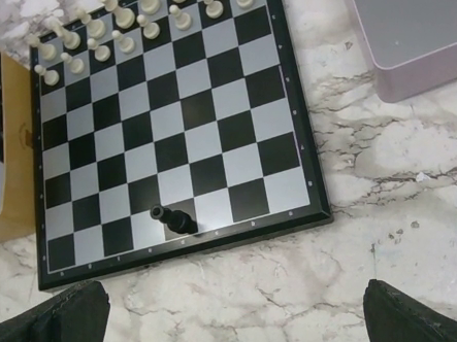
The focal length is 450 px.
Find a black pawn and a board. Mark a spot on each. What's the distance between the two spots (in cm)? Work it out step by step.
Black pawn: pixel (174, 217), depth ≈ 37.4 cm
Board: pixel (174, 130), depth ≈ 40.3 cm
Offset in the image plane ≈ 8.0 cm
Depth offset = 40.3 - 37.4 = 2.9 cm
Total distance = √(offset in the image plane² + depth offset²) = √(8.0² + 2.9²) = 8.5 cm
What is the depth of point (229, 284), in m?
0.374
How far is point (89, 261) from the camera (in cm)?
40.6
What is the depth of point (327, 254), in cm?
35.1
